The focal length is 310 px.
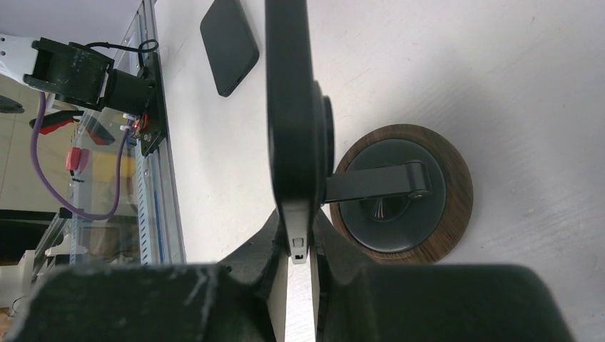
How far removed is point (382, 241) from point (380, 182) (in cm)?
4.3

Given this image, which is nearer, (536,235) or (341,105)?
(536,235)

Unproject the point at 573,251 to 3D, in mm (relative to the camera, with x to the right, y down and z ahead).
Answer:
(122, 35, 138)

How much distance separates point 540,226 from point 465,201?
0.035 m

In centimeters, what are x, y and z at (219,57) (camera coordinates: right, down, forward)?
(-10.2, -14.2, 37.4)

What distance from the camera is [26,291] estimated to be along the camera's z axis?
0.828 m

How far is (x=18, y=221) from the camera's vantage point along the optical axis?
216.0 cm

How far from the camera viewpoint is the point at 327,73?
0.259 m

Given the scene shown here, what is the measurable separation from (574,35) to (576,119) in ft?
0.142

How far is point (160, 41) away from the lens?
0.549 metres

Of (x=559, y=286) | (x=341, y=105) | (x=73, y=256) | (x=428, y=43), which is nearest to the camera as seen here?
(x=559, y=286)

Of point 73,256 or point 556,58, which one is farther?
point 73,256

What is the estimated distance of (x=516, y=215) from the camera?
0.507 feet

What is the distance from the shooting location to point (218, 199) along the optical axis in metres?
0.335

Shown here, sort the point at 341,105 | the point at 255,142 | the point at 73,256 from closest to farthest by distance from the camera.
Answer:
1. the point at 341,105
2. the point at 255,142
3. the point at 73,256

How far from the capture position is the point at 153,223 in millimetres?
438

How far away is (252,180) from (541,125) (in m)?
0.227

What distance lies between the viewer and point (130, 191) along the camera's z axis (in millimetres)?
524

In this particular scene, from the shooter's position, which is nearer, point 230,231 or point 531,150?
point 531,150

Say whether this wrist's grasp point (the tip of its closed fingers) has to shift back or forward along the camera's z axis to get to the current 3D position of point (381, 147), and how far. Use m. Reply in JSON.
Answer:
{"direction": "forward", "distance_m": 0.052}

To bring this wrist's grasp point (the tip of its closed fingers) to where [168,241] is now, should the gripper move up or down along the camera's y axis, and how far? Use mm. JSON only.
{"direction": "down", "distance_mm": 71}

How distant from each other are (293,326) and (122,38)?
31.29 inches

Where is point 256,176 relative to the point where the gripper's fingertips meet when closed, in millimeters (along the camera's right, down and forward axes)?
(-44, -15, 149)

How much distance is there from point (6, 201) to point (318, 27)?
2837mm

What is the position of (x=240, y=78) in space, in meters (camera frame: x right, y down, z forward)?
(-0.069, -0.106, 0.341)

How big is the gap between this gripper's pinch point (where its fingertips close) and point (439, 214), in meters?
0.080

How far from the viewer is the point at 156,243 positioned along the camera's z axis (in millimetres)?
422
